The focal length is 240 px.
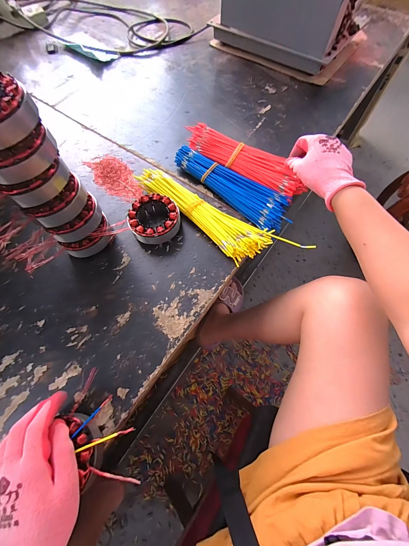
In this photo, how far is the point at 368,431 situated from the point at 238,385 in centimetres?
53.6

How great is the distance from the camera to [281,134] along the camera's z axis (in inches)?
20.92

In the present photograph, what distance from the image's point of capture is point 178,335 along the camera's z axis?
0.36 metres

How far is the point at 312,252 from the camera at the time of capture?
104.4 centimetres

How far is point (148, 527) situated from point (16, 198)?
91.7cm

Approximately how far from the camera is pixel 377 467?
0.33 metres

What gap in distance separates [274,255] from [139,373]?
82.1 cm

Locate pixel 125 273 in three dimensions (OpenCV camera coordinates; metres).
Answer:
(-0.134, 0.001, 0.410)

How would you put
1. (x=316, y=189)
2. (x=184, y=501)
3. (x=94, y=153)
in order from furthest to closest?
1. (x=184, y=501)
2. (x=94, y=153)
3. (x=316, y=189)

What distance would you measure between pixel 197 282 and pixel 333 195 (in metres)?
0.23

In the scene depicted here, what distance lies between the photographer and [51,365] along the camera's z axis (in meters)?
0.35

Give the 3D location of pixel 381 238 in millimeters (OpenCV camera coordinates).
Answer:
(213, -42, 291)

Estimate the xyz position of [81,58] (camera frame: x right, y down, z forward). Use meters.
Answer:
(-0.338, -0.589, 0.665)

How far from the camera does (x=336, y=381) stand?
0.37 m

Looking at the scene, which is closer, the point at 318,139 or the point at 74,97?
the point at 318,139

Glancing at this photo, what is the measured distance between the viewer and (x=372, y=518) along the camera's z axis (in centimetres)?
29.1

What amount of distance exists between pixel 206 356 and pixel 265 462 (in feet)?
1.60

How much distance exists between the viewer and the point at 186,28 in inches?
28.15

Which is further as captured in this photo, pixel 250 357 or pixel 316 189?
pixel 250 357

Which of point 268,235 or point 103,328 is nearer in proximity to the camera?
point 103,328

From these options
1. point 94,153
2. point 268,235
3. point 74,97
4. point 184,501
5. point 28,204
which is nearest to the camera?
point 28,204

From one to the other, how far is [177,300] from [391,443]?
0.37 metres

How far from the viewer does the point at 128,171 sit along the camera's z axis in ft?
1.61
